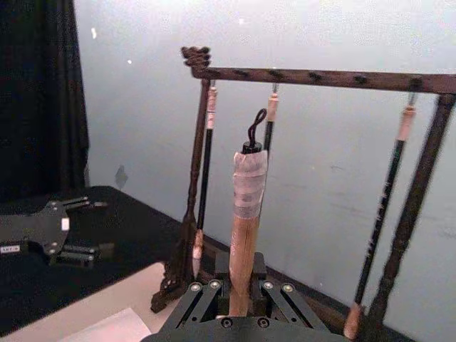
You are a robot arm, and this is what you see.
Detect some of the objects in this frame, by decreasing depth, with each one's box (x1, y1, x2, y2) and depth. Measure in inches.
1. black curtain: [0, 0, 88, 202]; 34.5 in
2. dark wooden brush rack: [152, 47, 456, 341]; 16.6 in

